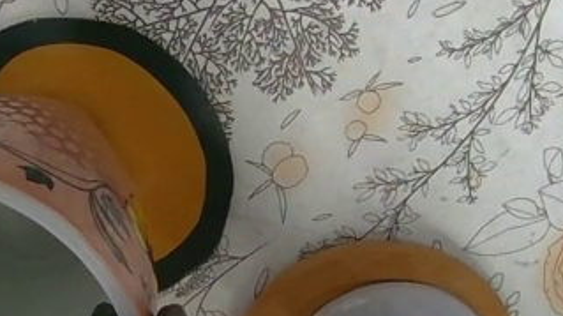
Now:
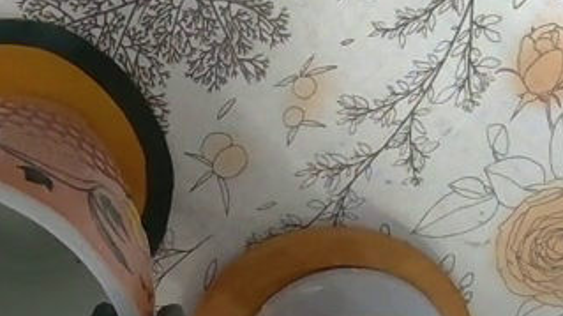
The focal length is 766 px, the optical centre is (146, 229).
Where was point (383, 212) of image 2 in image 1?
[437, 228]
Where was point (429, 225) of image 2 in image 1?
[480, 243]
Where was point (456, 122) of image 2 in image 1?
[514, 143]
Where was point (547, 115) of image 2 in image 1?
out of view
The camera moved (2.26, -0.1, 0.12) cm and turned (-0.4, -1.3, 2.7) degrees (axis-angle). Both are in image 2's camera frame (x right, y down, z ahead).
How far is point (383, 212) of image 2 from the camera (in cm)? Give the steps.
Match in image 1: (437, 228)
Lens distortion: small
Corrected for the turn = (437, 228) rotated by (0.4, 1.3, -2.7) degrees = (457, 208)
Disparity in x = 457 - 383 = 74 px
Pixels from centre = 457 - 146 = 311 px
Depth = (focal length × move right - pixels from centre × move ahead) / disparity = (766 × 2.26 - 311 × 0.12) / 74 = (1731.16 - 37.32) / 74 = 1693.84 / 74 = 22.9 cm
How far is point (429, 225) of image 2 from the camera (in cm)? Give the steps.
Match in image 1: (480, 243)
Lens distortion: small
Corrected for the turn = (480, 243) rotated by (0.4, 1.3, -2.7) degrees = (501, 221)
Disparity in x = 501 - 429 = 72 px
Pixels from centre = 501 - 146 = 355 px
Depth = (focal length × move right - pixels from centre × move ahead) / disparity = (766 × 2.26 - 355 × 0.12) / 72 = (1731.16 - 42.6) / 72 = 1688.56 / 72 = 23.5 cm
